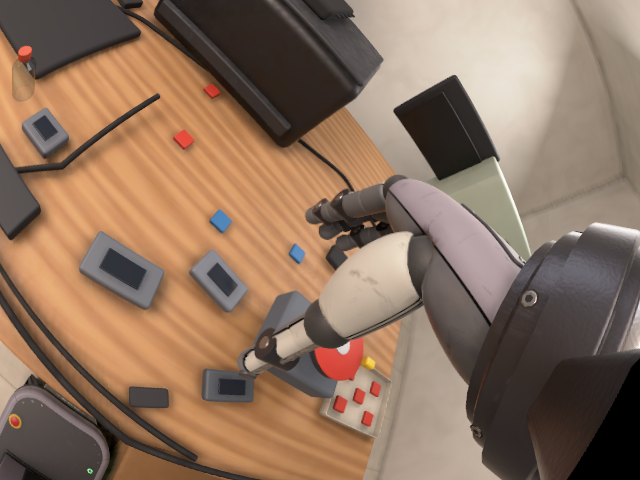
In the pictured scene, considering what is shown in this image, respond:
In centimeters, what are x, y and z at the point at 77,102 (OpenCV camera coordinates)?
(-57.4, -32.5, 46.6)

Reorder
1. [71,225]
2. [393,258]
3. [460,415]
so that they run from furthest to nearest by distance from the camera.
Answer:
[460,415]
[71,225]
[393,258]

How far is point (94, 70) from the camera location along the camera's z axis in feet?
1.664

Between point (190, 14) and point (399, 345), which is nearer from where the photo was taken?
point (190, 14)

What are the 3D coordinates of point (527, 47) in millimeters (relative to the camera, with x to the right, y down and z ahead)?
(1625, -1508, 1519)

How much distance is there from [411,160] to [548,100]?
144.2 centimetres

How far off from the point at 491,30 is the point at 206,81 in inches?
84.71

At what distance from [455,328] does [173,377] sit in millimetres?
594

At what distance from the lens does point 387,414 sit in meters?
2.035

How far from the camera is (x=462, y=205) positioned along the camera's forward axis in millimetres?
91

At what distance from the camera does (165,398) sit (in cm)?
44.5

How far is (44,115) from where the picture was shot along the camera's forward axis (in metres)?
0.377

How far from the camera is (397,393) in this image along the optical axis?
2213 mm

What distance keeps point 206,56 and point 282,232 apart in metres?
0.597

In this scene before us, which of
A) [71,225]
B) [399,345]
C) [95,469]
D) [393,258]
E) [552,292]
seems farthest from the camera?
[399,345]

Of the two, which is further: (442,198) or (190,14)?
(190,14)

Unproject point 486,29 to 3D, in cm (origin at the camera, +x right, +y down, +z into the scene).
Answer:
(127.8, -161.6, 156.9)

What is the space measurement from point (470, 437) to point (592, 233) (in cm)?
226.1

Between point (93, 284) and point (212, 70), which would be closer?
point (93, 284)

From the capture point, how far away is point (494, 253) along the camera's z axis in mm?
64

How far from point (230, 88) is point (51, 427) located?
1.248 metres

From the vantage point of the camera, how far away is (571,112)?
5.514ft

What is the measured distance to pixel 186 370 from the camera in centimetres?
51.4
